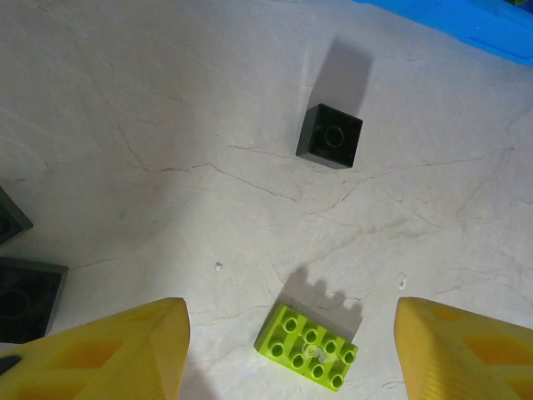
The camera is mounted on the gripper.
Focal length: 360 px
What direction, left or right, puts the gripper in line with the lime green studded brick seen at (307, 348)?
right
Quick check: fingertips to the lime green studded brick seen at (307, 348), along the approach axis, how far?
about 0.085 m
